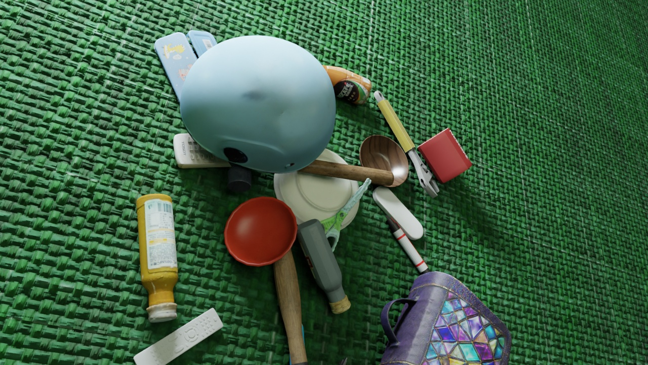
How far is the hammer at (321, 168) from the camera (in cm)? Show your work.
Edges: (228, 179), (391, 172)
Actual size across the line of sight ≈ 29.9 cm
Apparent size = √((391 − 228)² + (179 − 172)²) = 163 px
Focal length ≈ 460 px
Depth = focal length × actual size / apparent size = 460 × 29.9 / 163 = 84.4 cm
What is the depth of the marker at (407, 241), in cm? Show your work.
Edges: (386, 215), (425, 272)
Actual size across the line of sight ≈ 13.9 cm
Apparent size = √((425 − 386)² + (272 − 215)²) = 69 px
Depth = focal length × actual size / apparent size = 460 × 13.9 / 69 = 92.7 cm
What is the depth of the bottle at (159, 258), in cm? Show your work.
Edges: (154, 193), (162, 322)
Actual size across the line of sight ≈ 19.3 cm
Apparent size = √((162 − 154)² + (322 − 193)²) = 129 px
Depth = focal length × actual size / apparent size = 460 × 19.3 / 129 = 68.8 cm
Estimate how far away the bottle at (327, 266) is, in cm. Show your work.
Edges: (306, 221), (342, 313)
Actual size across the line of sight ≈ 16.9 cm
Apparent size = √((342 − 306)² + (313 − 221)²) = 99 px
Depth = focal length × actual size / apparent size = 460 × 16.9 / 99 = 78.5 cm
